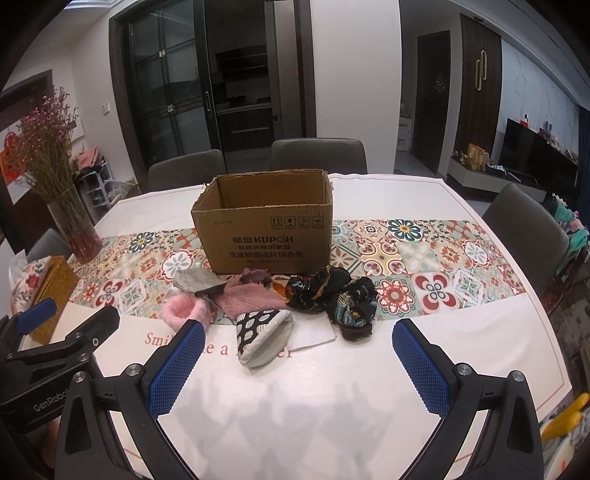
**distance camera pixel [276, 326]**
About 29.7cm.

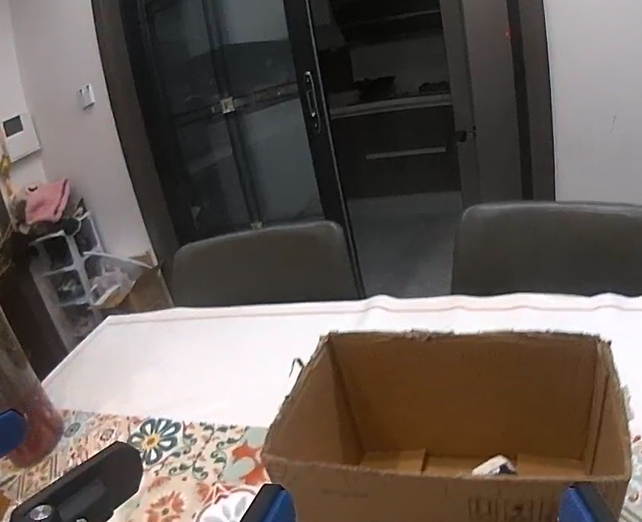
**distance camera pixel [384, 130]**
About 347.1cm.

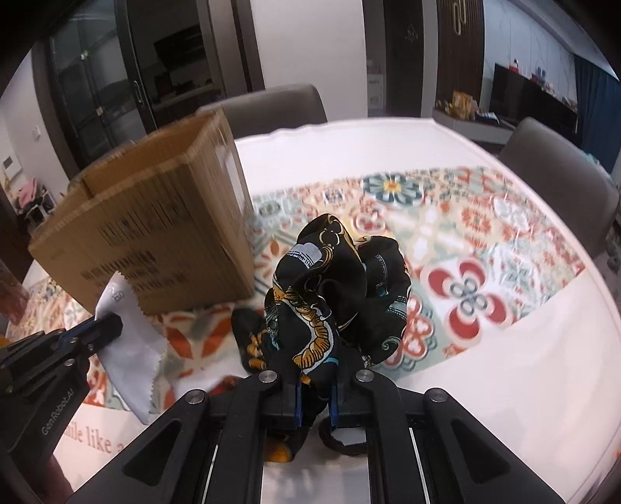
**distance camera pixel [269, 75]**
About 96.1cm.

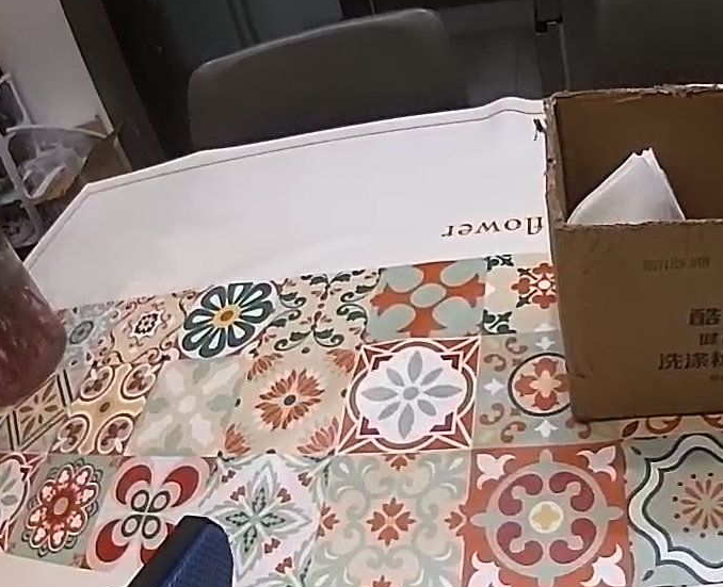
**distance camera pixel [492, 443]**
About 38.9cm.

